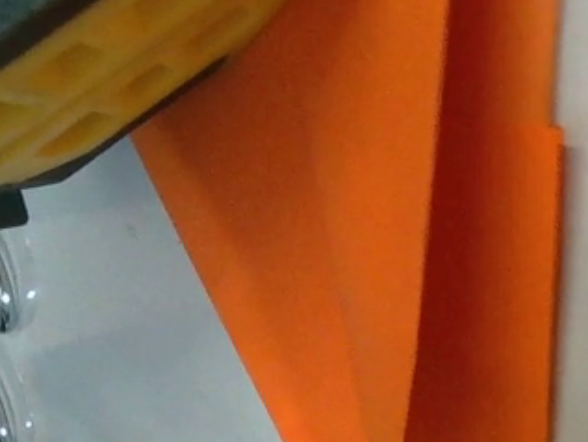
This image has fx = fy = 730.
1. Say the depth of the spot at pixel (518, 340).
0.079 m
2. What distance separates the spot at pixel (414, 279) from the camera?
0.084 m
3. how far between the spot at pixel (403, 359) and the spot at pixel (485, 312)
0.012 m
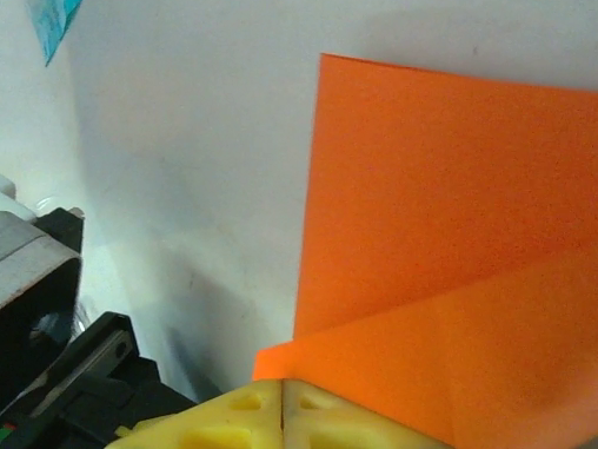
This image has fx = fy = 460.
4. Say the depth of the spot at pixel (586, 154).
0.067 m
5. What distance separates the spot at pixel (198, 145) from the camera?
0.152 m
6. how far between the spot at pixel (596, 160) and the spot at pixel (366, 32)
0.048 m
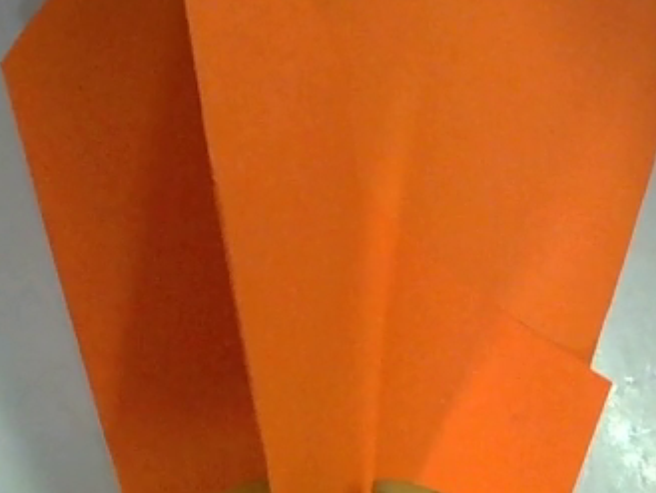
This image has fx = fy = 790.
7. Say the depth of the spot at pixel (148, 60).
0.117 m
8. What distance separates the spot at pixel (324, 206) from the camera?
0.112 m
9. how far between the spot at pixel (12, 466) and the spot at pixel (148, 60)
0.060 m
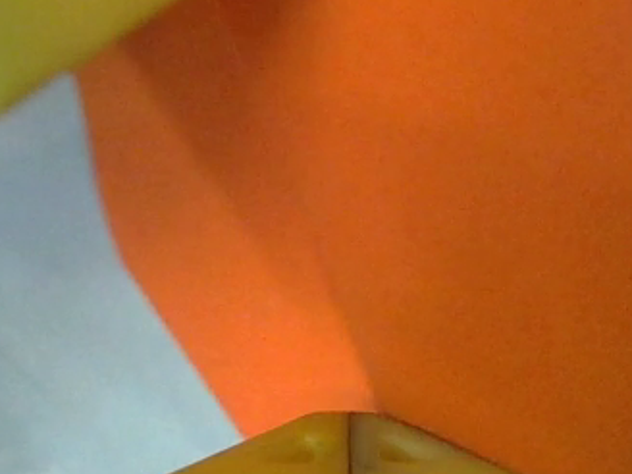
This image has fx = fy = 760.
10. Say the depth of the spot at pixel (517, 438).
0.077 m
11. What distance separates the spot at pixel (457, 311) from the camera?
0.078 m
12. how far between the spot at pixel (160, 139) and the spot at pixel (457, 311)
0.054 m
